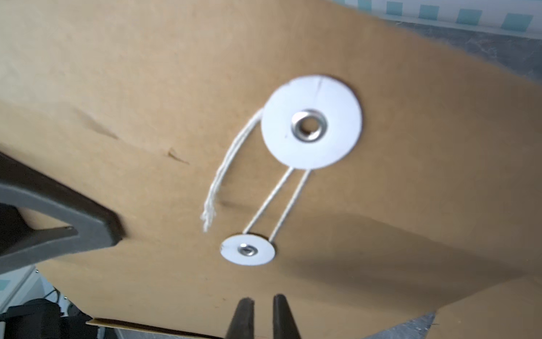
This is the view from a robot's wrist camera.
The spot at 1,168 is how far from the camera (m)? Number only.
0.089
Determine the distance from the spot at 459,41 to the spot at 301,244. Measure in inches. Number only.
17.9
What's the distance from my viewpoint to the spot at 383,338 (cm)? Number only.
27.9
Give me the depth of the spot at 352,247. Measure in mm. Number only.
96
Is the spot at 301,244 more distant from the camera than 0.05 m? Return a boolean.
True
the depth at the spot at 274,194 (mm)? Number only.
81
